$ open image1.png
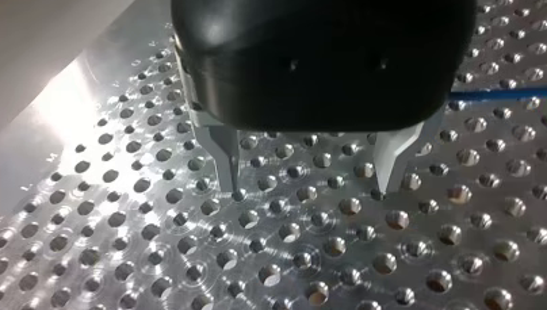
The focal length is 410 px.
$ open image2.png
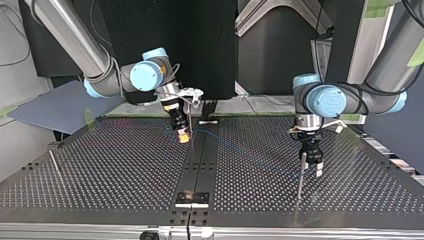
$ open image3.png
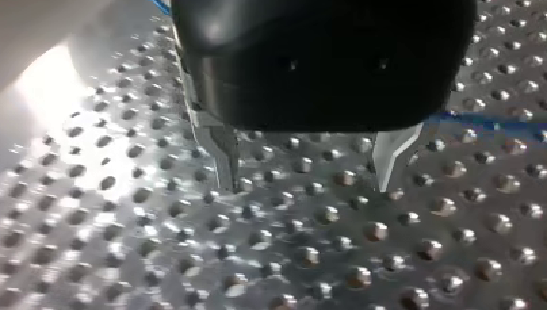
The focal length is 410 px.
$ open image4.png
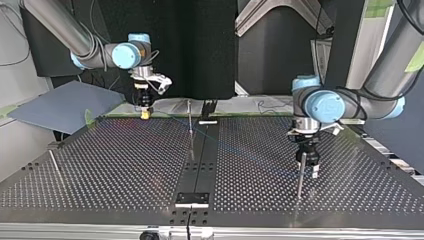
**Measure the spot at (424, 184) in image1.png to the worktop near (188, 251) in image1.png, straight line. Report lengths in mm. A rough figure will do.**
I get 106mm.

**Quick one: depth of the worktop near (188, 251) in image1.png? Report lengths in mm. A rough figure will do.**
Depth: 179mm.

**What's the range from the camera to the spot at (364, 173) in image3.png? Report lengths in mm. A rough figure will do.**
Roughly 176mm.

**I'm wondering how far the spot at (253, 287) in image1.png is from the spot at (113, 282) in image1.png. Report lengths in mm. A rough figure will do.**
Roughly 62mm in a straight line.

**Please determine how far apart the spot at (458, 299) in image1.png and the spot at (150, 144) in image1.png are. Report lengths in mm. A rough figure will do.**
Around 164mm.

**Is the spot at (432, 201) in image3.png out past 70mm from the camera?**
Yes

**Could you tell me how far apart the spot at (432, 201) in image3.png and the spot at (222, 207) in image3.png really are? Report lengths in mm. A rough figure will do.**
Somewhere around 86mm.

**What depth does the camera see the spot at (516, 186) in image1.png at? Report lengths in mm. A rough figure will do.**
About 169mm.

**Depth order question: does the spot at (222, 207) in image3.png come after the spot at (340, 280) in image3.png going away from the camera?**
Yes

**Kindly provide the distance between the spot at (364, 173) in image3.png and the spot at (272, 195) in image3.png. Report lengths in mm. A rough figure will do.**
Somewhere around 41mm.

